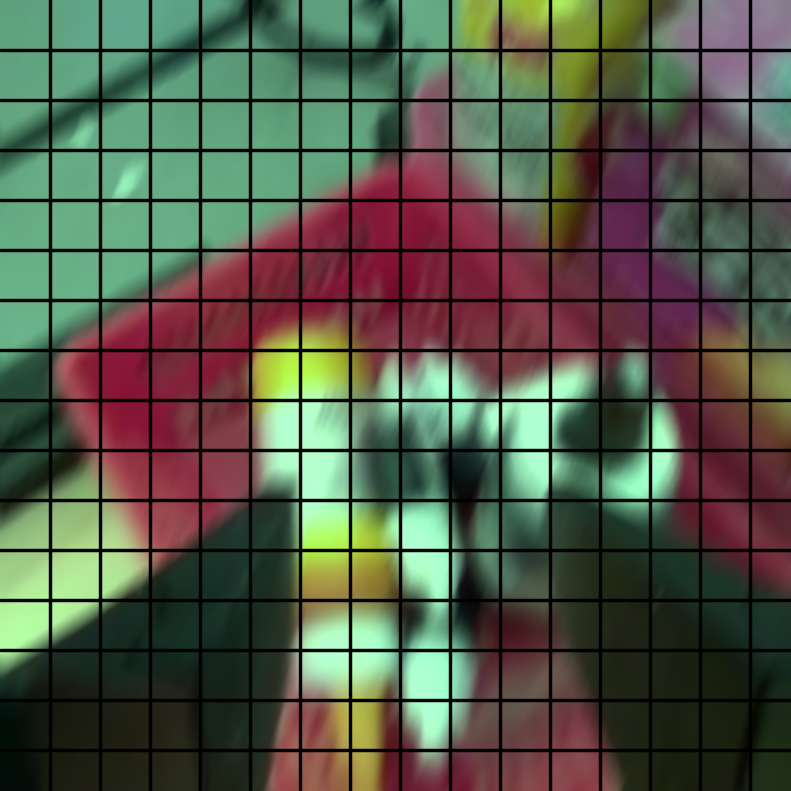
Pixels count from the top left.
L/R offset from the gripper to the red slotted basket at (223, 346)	Left: 4.5 cm.
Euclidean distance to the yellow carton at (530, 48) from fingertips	9.7 cm.
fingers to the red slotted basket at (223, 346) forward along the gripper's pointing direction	11.0 cm.
